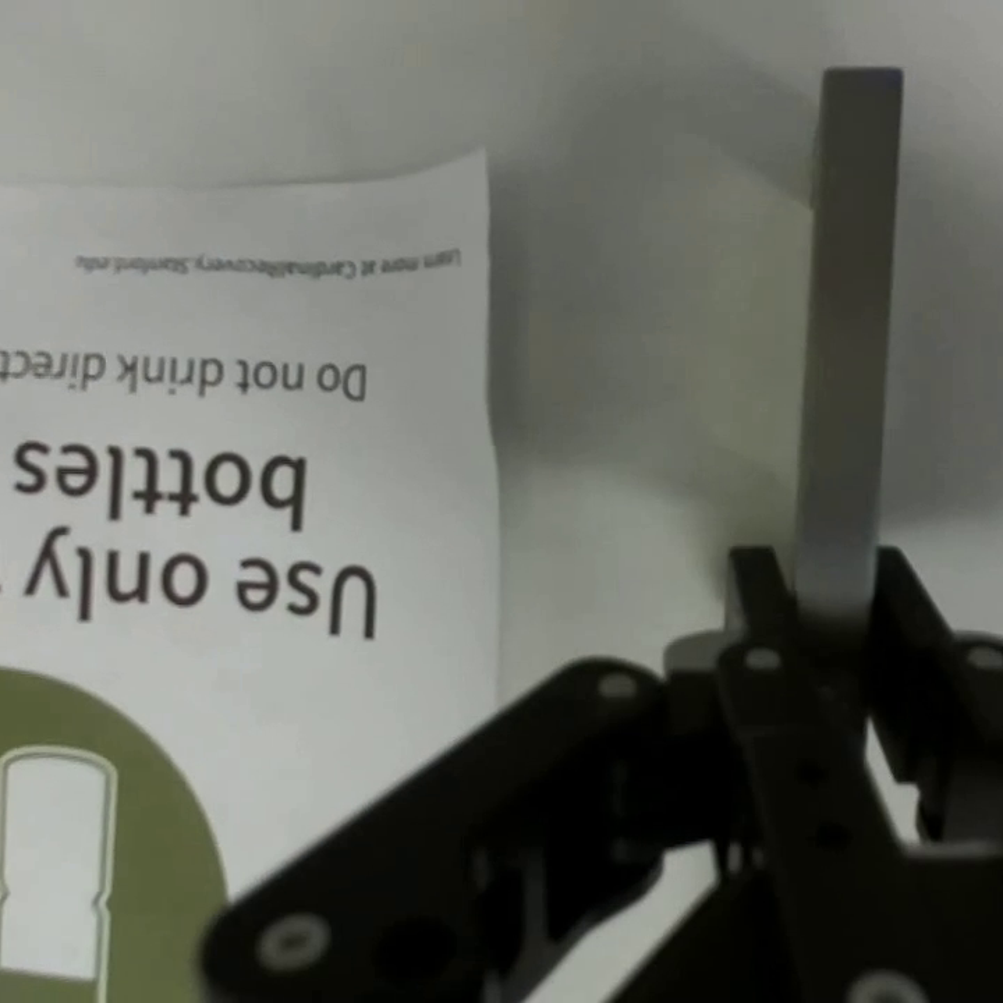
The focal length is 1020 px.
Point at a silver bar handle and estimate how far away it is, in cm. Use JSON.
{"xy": [847, 361], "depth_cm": 15.1}
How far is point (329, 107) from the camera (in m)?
0.207
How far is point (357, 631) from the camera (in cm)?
20.2
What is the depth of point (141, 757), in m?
0.204
